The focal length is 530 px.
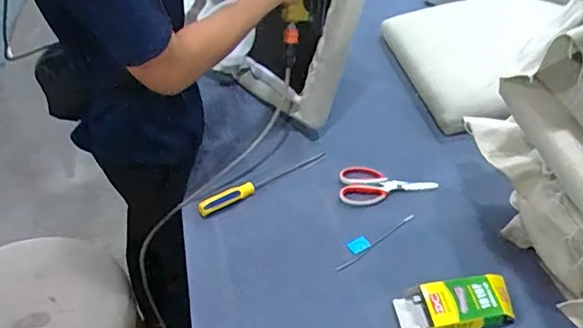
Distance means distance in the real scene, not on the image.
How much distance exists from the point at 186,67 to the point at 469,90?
0.611 meters

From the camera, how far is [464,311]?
0.797m

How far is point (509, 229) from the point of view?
3.027ft

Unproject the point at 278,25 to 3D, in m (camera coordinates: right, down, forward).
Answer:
(-0.030, -0.316, 1.230)

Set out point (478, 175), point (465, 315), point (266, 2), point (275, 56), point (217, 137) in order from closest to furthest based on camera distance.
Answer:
point (465, 315) < point (266, 2) < point (478, 175) < point (217, 137) < point (275, 56)

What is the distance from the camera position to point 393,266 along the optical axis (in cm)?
90.6

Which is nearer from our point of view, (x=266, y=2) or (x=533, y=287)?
(x=533, y=287)

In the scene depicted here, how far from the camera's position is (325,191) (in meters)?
1.036

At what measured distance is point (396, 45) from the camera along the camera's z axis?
132.7cm

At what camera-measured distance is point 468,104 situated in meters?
1.107

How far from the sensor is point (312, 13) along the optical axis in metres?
1.024

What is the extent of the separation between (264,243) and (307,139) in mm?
281

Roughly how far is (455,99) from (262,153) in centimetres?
42.2

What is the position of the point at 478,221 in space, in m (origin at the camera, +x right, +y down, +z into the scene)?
(0.341, 0.104, 0.958)

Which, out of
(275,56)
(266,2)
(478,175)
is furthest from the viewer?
(275,56)

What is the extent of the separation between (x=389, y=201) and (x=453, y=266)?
17.8cm

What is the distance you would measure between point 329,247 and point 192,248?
0.249 m

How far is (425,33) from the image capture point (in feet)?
4.350

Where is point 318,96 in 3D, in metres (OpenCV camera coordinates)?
(0.056, -0.142, 1.131)

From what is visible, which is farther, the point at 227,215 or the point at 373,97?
the point at 373,97

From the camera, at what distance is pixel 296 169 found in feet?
3.602

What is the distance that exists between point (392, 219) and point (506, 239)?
202mm
